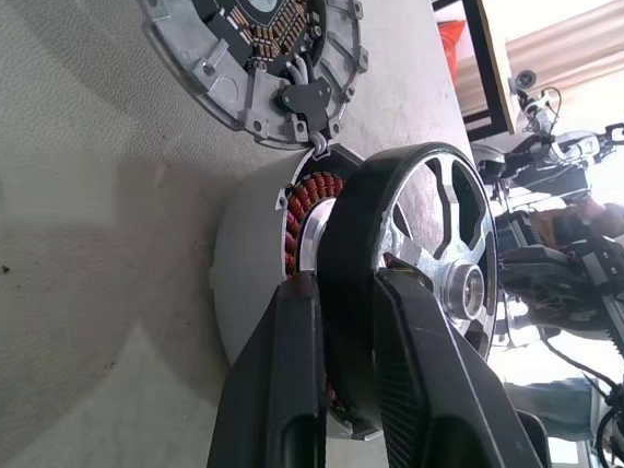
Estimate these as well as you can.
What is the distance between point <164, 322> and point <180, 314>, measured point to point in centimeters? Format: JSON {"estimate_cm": 0.7}
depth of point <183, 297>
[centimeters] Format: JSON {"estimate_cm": 13.7}
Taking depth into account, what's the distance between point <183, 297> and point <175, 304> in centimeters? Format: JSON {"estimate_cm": 0.4}
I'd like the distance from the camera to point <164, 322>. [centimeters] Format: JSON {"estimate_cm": 12.9}
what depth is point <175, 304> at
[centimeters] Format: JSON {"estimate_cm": 13.4}
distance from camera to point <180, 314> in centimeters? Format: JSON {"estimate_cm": 13.5}
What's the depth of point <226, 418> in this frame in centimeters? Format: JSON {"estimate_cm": 6.2}
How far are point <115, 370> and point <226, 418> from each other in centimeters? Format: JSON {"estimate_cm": 6.6}
